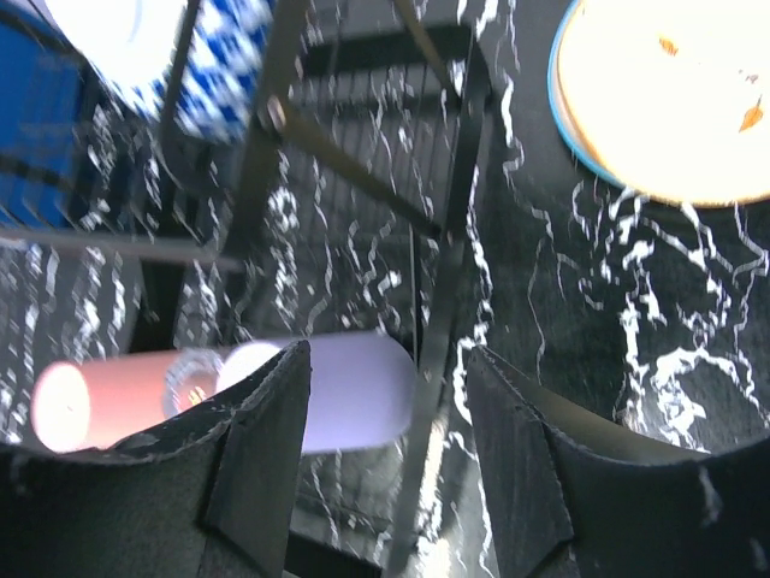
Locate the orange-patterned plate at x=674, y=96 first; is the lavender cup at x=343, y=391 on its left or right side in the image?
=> left
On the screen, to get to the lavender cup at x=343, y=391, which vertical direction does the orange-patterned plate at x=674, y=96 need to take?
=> down
